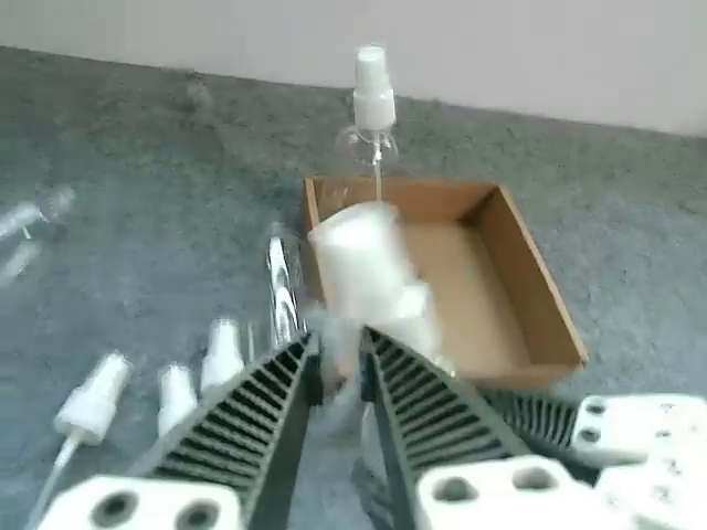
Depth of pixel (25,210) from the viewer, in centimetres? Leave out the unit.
31.2
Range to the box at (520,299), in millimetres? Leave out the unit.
345
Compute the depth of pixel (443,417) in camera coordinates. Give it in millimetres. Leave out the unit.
95
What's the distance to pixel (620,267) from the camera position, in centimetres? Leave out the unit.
39.4
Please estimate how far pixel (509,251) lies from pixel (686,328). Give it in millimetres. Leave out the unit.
145
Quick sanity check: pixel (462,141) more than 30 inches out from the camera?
No.
